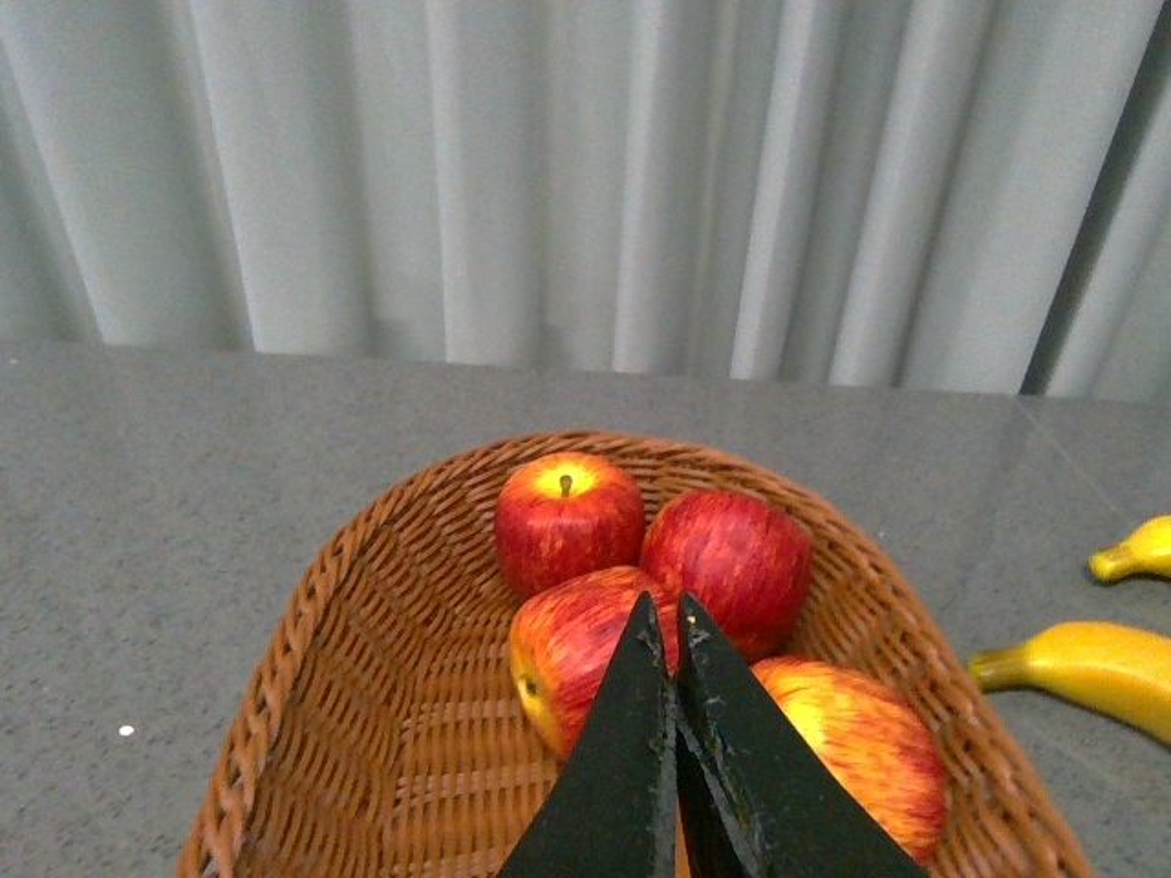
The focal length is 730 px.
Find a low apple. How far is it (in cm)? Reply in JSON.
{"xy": [569, 659], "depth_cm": 24.2}
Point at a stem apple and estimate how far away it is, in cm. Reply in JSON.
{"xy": [569, 520], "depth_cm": 29.7}
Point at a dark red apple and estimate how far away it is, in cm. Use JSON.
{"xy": [729, 562], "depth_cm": 27.6}
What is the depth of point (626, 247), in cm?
55.5
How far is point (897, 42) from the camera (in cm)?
49.8
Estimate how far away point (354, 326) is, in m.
0.618
